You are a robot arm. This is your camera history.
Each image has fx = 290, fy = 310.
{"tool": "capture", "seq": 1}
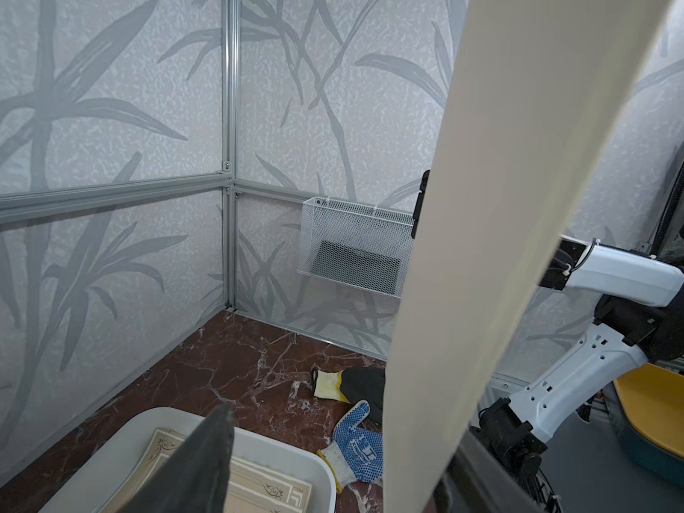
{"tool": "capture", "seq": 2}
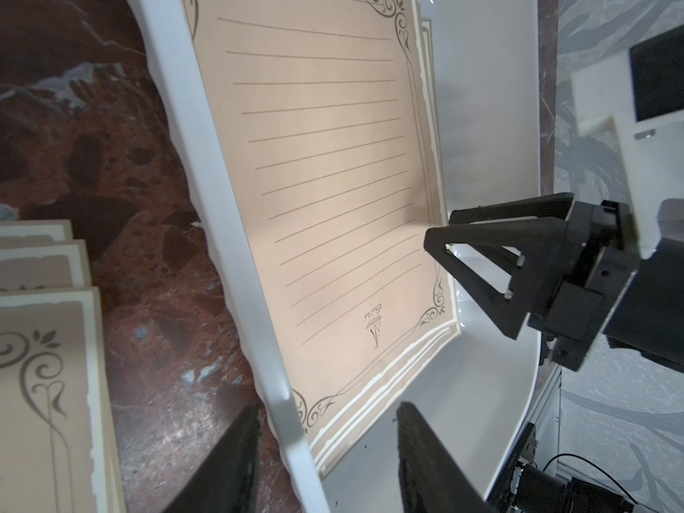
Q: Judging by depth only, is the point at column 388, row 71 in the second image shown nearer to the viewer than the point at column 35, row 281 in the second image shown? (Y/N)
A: N.
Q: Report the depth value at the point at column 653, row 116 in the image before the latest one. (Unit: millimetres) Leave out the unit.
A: 594
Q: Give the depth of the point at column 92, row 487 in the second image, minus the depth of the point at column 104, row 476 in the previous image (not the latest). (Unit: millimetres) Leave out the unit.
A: -303
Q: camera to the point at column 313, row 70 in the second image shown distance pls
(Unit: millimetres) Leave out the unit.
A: 160
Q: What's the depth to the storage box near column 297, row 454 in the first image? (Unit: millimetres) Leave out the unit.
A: 458
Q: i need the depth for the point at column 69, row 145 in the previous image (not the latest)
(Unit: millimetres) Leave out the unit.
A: 448
